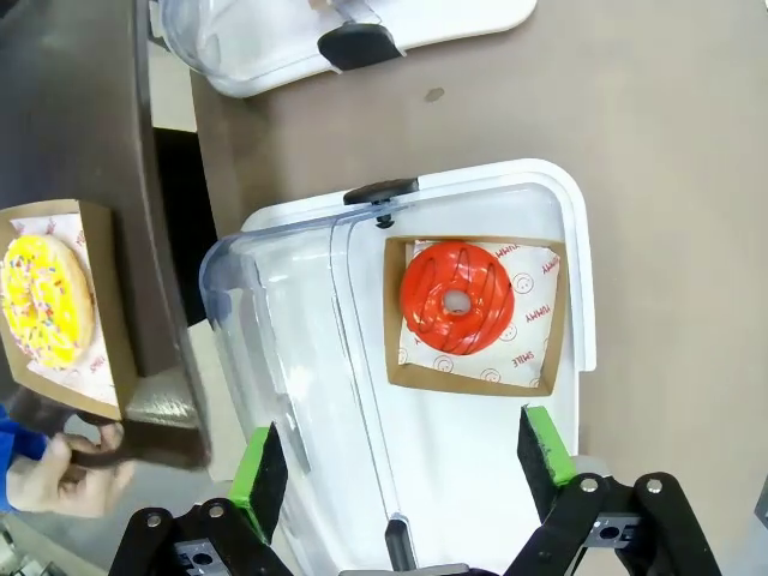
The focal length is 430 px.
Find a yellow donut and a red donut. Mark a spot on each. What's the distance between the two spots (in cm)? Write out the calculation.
Yellow donut: pixel (46, 297), depth: about 21.3 cm
Red donut: pixel (457, 294), depth: about 33.8 cm
Gap in the image plane: about 26.9 cm
Depth gap = 33.8 - 21.3 = 12.5 cm
Total distance = sqrt(gap in the image plane^2 + depth gap^2) = sqrt(26.9^2 + 12.5^2) = 29.7 cm
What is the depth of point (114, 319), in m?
0.232
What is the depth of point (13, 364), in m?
0.243
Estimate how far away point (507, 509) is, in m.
0.414
